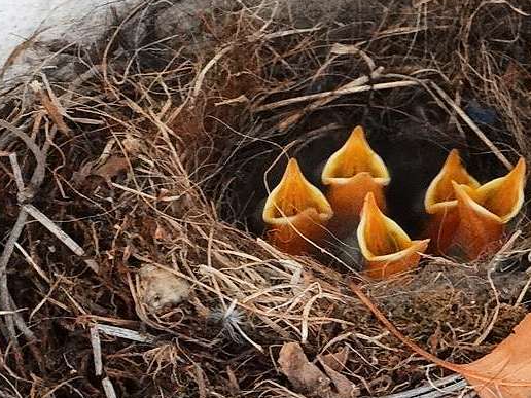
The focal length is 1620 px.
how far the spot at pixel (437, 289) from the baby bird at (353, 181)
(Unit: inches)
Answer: 1.5 inches
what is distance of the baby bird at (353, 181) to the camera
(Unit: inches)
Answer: 15.2 inches
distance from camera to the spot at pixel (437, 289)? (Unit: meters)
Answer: 0.363 meters
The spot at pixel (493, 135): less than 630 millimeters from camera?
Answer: yes
